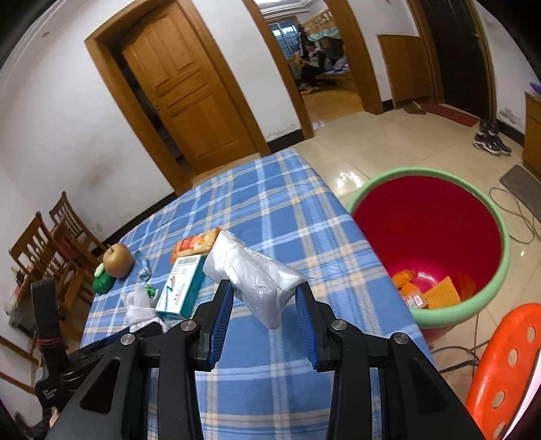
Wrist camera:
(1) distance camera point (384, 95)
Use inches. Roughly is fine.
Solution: 63 in
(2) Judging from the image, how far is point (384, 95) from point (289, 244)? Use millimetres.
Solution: 2337 mm
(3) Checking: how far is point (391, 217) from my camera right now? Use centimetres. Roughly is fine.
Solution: 32 cm
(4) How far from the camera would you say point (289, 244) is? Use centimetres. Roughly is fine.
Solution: 25 cm
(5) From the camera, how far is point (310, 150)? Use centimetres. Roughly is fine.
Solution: 164 cm
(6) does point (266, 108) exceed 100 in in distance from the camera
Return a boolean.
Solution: False
